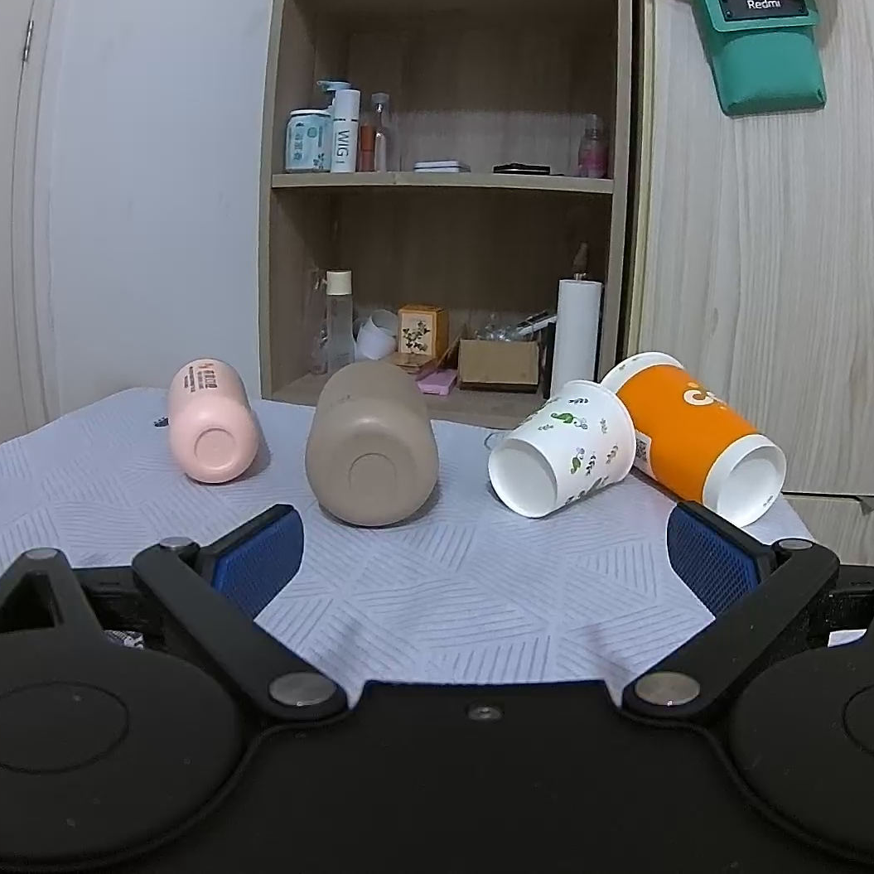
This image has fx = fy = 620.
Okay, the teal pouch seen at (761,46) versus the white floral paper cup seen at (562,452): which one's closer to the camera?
Should be the white floral paper cup.

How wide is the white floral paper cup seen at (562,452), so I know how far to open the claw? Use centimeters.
I'd put it at 6.2 cm.

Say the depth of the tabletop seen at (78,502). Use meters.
Roughly 0.325 m from the viewpoint.

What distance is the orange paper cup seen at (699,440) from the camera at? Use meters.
About 0.370 m.

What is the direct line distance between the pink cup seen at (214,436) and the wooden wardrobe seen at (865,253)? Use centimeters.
71.2 cm

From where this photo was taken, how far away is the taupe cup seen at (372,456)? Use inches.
Roughly 12.8 in from the viewpoint.

